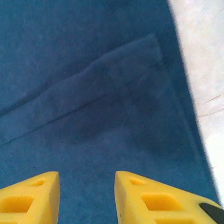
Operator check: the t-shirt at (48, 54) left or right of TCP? I'd say left.
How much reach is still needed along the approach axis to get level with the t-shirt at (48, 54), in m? 0.051m forward.
